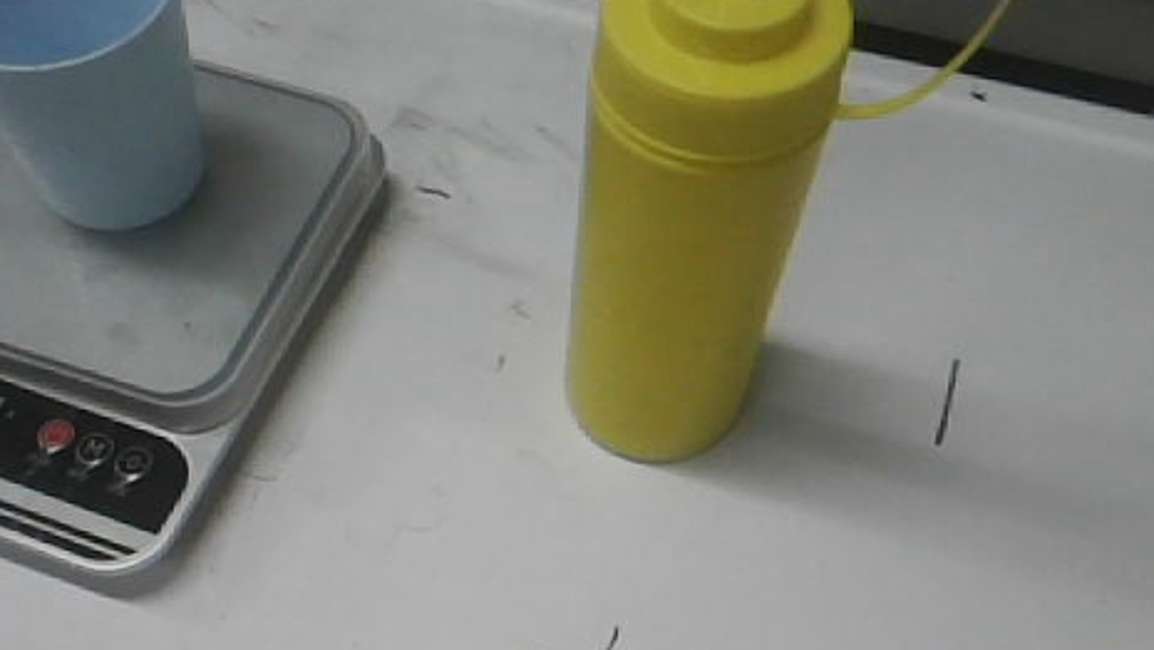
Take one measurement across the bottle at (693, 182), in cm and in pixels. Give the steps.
Real size ≈ 5.7 cm
Edges: (586, 168), (805, 197)
Size in pixels = √((805 − 586)² + (197 − 168)²) = 221 px
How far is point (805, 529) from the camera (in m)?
0.410
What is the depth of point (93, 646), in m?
0.386
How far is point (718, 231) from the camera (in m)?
0.316
